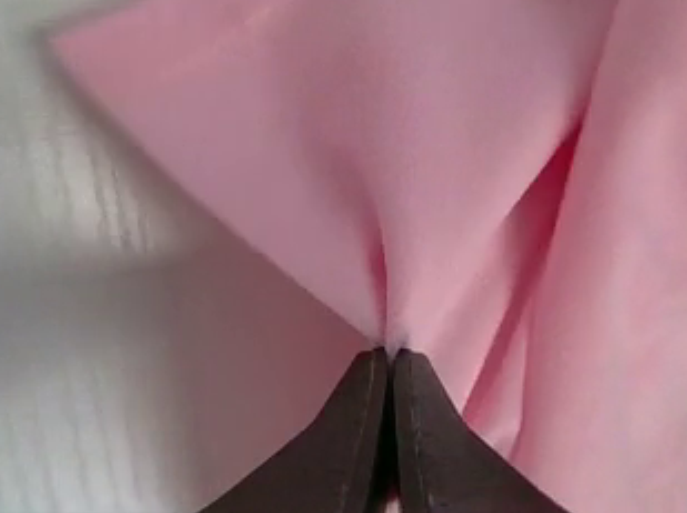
### Which of the two, the spot at (x=176, y=285) or the spot at (x=414, y=500), is further from the camera?
The spot at (x=176, y=285)

### Is the spot at (x=421, y=87) more than 460 millimetres from where the picture was taken? Reply YES or NO.
NO

### Please compute the straight-line distance between the spot at (x=210, y=98) and the spot at (x=407, y=207). Answer in millimeters. Say it as you would aloud.
Forty-six millimetres

### What's the z-distance of the spot at (x=676, y=127) from the camera? Answer in millimeters. Say it as you would aloud.
Two hundred six millimetres

### At what distance from the camera does the spot at (x=103, y=94) appear? Answer in millimeters. Say it as you would aloud.
One hundred seventy-two millimetres

### Give me the depth of the spot at (x=407, y=207). Answer in millimeters. Say it as you would aloud.
One hundred eighty-two millimetres

